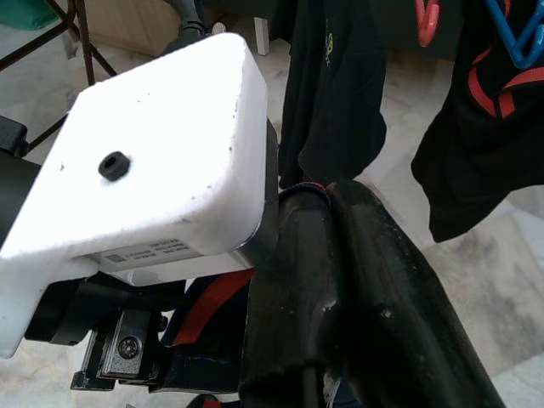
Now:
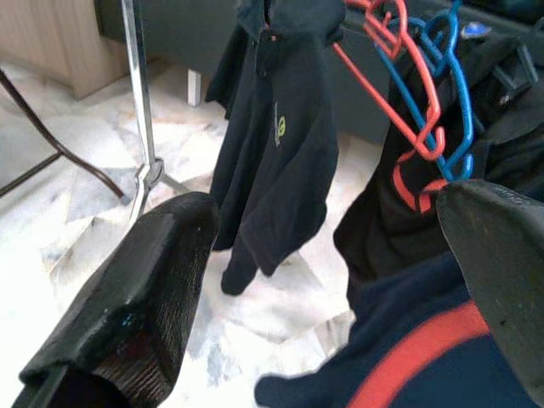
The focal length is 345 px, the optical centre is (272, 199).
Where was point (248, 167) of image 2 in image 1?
[308, 99]
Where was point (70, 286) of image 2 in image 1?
hidden
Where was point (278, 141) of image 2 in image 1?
[328, 60]
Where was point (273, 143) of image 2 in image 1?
[325, 63]
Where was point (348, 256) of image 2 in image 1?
[426, 184]
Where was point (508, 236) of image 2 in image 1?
on the gripper
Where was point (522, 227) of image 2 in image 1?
on the gripper
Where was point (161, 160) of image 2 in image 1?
hidden
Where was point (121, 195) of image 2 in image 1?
hidden
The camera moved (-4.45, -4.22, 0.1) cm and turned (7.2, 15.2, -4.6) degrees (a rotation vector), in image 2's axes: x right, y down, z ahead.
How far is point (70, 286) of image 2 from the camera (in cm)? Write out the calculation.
Same point in image 1: hidden, so can't triangulate
Estimated depth ≈ 85.0 cm
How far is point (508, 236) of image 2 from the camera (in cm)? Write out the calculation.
Same point in image 1: it moves with the camera, so can't triangulate
Estimated depth ≈ 7.2 cm
